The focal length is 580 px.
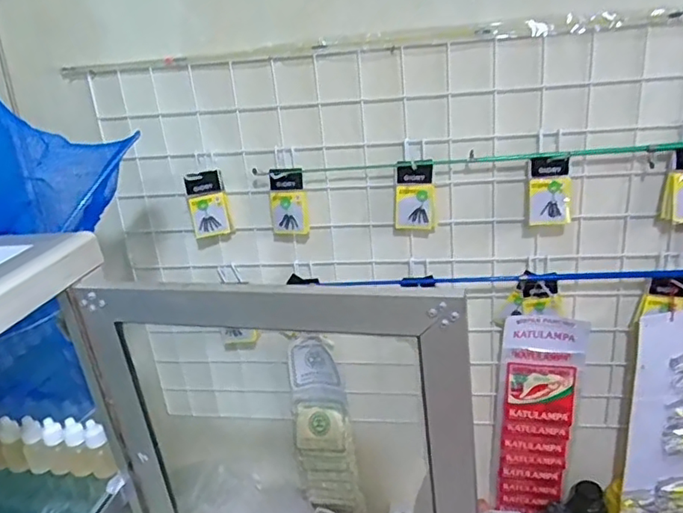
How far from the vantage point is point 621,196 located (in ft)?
2.50

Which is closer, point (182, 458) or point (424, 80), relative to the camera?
point (424, 80)

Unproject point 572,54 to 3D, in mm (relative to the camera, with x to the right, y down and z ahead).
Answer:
(280, -245, 703)

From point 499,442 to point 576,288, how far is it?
0.29 metres

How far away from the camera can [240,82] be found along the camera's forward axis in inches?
30.67

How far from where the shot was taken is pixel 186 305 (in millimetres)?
416

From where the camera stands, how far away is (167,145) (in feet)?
2.71

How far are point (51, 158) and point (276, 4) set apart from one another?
356 millimetres

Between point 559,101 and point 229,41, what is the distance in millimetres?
440

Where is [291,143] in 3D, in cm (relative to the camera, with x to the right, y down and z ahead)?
(-6.9, -15.6, 80.2)

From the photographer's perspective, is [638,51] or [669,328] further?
[669,328]

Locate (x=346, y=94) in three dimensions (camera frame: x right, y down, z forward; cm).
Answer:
(0.6, -21.5, 76.9)

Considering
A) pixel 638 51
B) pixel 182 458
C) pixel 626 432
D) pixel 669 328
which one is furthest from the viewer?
pixel 182 458

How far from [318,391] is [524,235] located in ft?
1.33

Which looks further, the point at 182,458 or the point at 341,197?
the point at 182,458

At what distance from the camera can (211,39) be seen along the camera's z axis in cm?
78.7

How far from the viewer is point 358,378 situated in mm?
909

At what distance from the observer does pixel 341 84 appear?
0.77 m

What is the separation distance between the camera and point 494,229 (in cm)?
80.9

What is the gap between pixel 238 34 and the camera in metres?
0.78

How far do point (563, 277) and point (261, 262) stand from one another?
1.425ft

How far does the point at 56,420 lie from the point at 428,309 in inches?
15.37

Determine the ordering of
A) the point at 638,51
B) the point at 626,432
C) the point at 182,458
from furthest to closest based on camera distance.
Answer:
the point at 182,458
the point at 626,432
the point at 638,51
